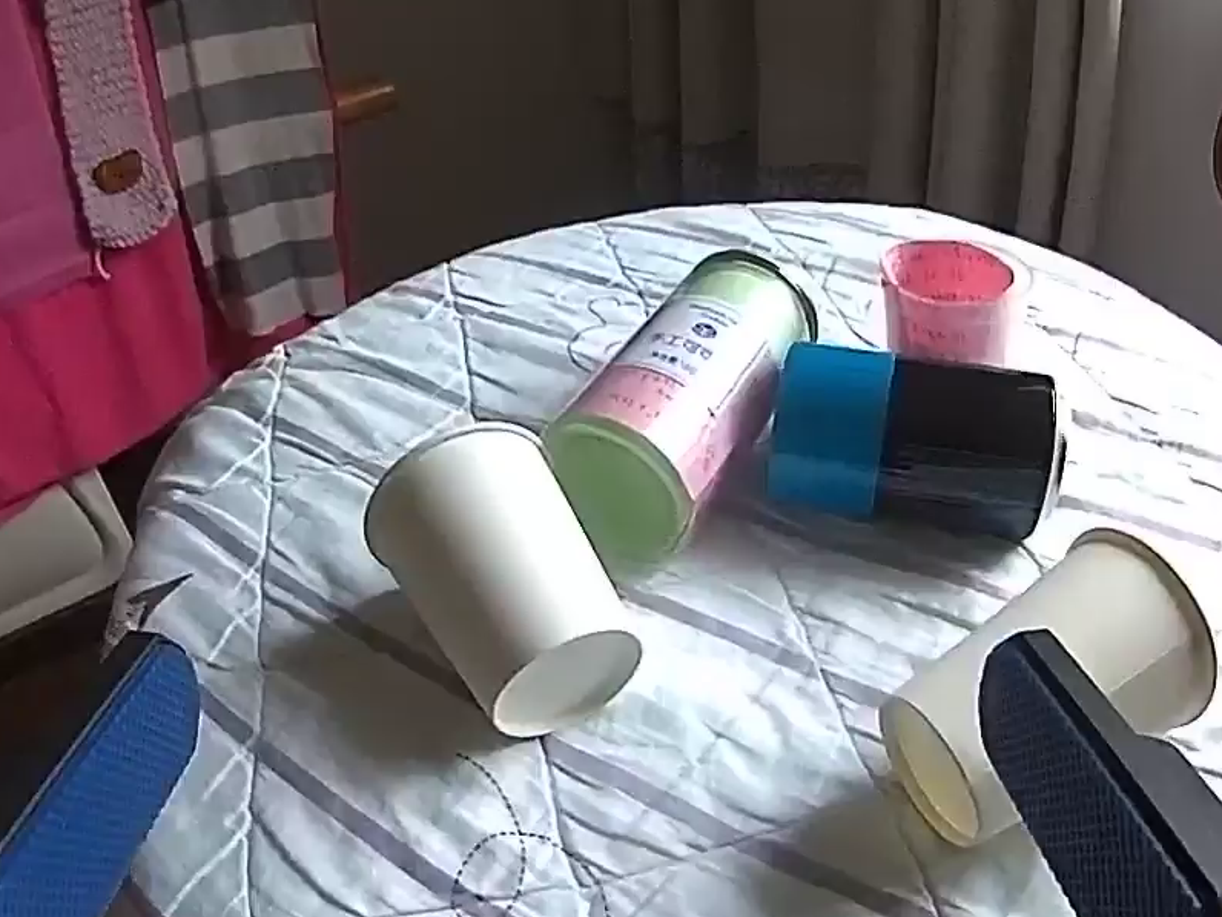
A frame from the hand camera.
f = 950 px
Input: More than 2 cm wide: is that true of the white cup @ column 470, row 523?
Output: Yes.
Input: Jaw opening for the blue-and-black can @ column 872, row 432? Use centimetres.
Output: 6
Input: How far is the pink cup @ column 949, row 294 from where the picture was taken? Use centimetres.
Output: 41
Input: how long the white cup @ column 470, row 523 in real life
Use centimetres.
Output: 10
